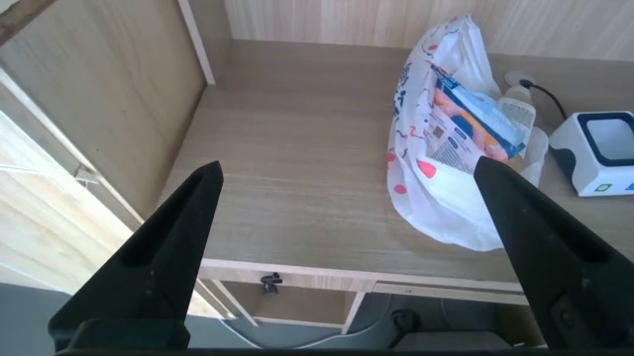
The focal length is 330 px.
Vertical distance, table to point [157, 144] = 2.9 cm
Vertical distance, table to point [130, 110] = 10.5 cm
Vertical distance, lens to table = 40.3 cm
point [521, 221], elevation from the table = 31.4 cm
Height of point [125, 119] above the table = 10.2 cm
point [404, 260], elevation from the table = 0.0 cm
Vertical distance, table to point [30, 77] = 21.4 cm
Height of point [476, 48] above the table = 9.4 cm
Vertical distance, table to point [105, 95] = 14.6 cm
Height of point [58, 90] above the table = 18.9 cm
